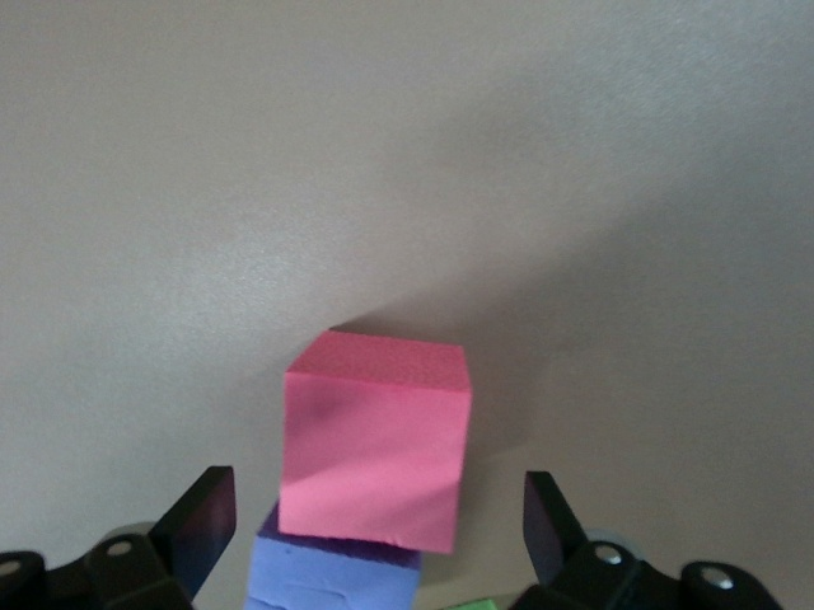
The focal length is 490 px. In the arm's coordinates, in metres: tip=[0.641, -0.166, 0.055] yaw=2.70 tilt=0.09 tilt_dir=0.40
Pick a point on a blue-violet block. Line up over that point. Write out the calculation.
Blue-violet block: pixel (338, 578)
Where the gripper would land: (380, 495)
Error right in the image ~ -0.016 m
Error up in the image ~ -0.033 m
Image right, in the arm's axes = (cos(yaw), sin(yaw)) = (cos(2.70), sin(2.70)) = (-0.904, 0.427)
Image up, in the arm's axes = (-sin(yaw), cos(yaw)) = (-0.427, -0.904)
Move = error right * image right + error up * image up = -0.016 * (-0.904, 0.427) + (-0.033) * (-0.427, -0.904) = (0.029, 0.023) m
Target = tip + move = (0.641, -0.166) + (0.029, 0.023) = (0.670, -0.143) m
Length of the move = sqrt(0.029**2 + 0.023**2) = 0.037 m
Lined up before moving (within 0.02 m)? 0.037 >= 0.02, so no
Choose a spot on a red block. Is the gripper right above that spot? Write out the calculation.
Red block: pixel (377, 439)
Where the gripper would land: (380, 495)
Error right in the image ~ 0.000 m
Error up in the image ~ 0.020 m
Image right, in the arm's axes = (cos(yaw), sin(yaw)) = (cos(2.70), sin(2.70)) = (-0.904, 0.427)
Image up, in the arm's axes = (-sin(yaw), cos(yaw)) = (-0.427, -0.904)
Move = error right * image right + error up * image up = 0.000 * (-0.904, 0.427) + 0.020 * (-0.427, -0.904) = (-0.009, -0.018) m
Target = tip + move = (0.641, -0.166) + (-0.009, -0.018) = (0.632, -0.184) m
Length of the move = sqrt((-0.009)**2 + (-0.018)**2) = 0.02012 m
Lined up (within 0.02 m)? 0.02012 >= 0.02, so no
